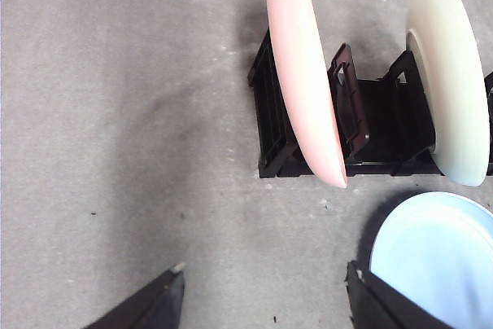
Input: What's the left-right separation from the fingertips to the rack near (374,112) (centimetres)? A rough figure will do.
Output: 12 to the right
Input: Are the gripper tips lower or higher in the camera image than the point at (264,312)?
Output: higher
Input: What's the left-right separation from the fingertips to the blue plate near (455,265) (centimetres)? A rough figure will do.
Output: 20 to the right
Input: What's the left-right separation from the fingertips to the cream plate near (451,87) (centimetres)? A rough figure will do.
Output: 14 to the right
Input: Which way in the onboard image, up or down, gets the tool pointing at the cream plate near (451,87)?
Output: up
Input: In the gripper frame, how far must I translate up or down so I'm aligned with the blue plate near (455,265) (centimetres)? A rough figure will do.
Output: 15 down
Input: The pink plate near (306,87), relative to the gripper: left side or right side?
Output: right
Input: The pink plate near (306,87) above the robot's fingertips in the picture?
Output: yes
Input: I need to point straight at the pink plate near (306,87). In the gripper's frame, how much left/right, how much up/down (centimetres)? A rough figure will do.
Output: 2 to the right, then 5 up
